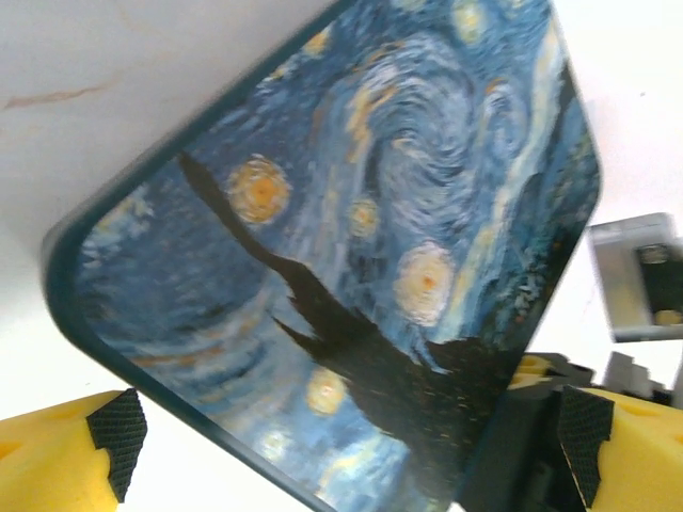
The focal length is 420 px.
> Camera-to-point at (80,408) range (millimeters)? Tell me briefly.
82 millimetres.
> In this picture, how far from the camera is the point at (158,75) (millimeters)? Tell me briefly.
Estimated at 140 millimetres.
> The point at (41,240) is how far from the camera (millimeters)? Answer in a sentence.
I'd say 123 millimetres.
